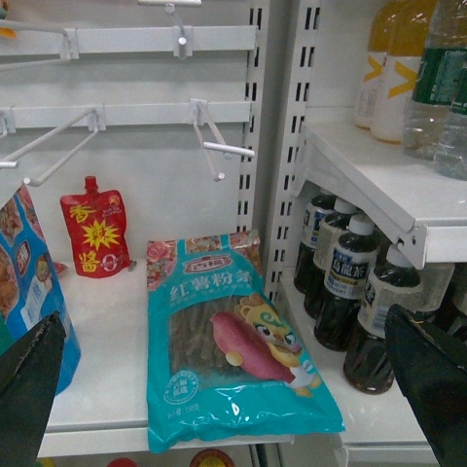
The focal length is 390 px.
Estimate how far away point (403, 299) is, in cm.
44.2
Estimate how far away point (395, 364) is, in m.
0.097
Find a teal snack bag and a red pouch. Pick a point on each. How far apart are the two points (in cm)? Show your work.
Teal snack bag: at (231, 370), depth ≈ 43.6 cm
Red pouch: at (94, 214), depth ≈ 62.6 cm
Offset across the image ≈ 27.1 cm
Depth offset = 62.6 - 43.6 = 19.0 cm
Distance = √(offset across the image² + depth offset²) = √(27.1² + 19.0²) = 33.1 cm
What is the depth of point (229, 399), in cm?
41.2
